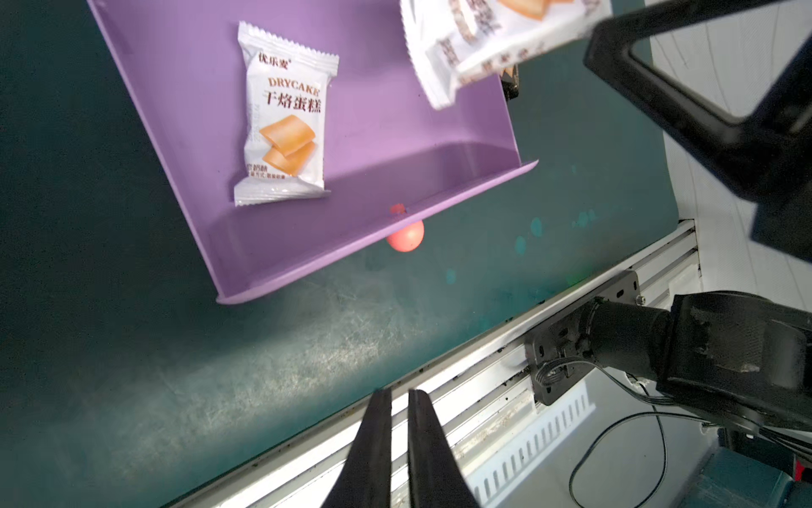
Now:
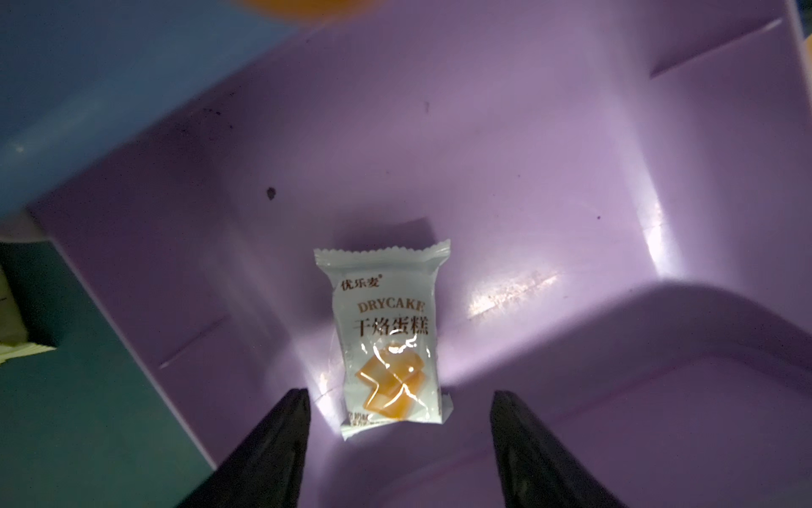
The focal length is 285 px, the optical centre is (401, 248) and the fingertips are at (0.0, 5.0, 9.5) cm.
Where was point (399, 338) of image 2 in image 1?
[298, 113]
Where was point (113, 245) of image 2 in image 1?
out of view
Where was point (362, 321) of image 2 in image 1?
[270, 93]
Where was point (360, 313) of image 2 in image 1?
[269, 86]
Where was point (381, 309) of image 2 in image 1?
[286, 87]
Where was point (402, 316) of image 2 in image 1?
[302, 96]
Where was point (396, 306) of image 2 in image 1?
[298, 88]
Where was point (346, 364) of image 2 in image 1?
[251, 122]
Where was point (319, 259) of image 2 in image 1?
[242, 31]
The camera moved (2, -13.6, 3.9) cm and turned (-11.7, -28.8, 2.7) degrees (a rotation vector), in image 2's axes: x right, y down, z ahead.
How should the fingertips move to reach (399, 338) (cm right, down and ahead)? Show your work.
Same point in image 1: (298, 113)
Lens distortion: small
With the camera's turn undone = (298, 113) rotated by (11.7, 28.8, -2.7) degrees = (435, 45)
Parallax in y = 45 - 338 = -293 px
Pixels from centre = 45 - 248 = -203 px
Depth = (focal length * move down - pixels from centre * move ahead) / parallax = (285 * (-13.6) - (-203) * 3.9) / (-293) = (-3876 - (-791.7)) / (-293) = -3084.3 / (-293) = 10.5 cm
Right of the camera ~ -0.1 cm
Down from the camera ~ 3.1 cm
From the fingertips = (right, down, depth) - fingertips = (-0.1, 3.1, 10.5) - (0.0, 5.0, 9.5) = (-0.1, -1.9, 1.0) cm
Would closing now pinch that exact spot? no
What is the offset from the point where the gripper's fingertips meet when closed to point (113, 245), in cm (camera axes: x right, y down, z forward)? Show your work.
Same point in image 1: out of view, so can't triangulate
Depth by eye ~ 9.0 cm
Right of the camera = (x - centre x) * depth / focal length = (113 - 401) * 9.0 / 285 = -9.1 cm
Down from the camera = (y - centre y) * depth / focal length = (245 - 248) * 9.0 / 285 = -0.1 cm
From the fingertips = (right, down, depth) - fingertips = (-9.1, -0.1, 9.0) - (0.0, 5.0, 9.5) = (-9.1, -5.1, -0.5) cm
Would closing now pinch that exact spot? no
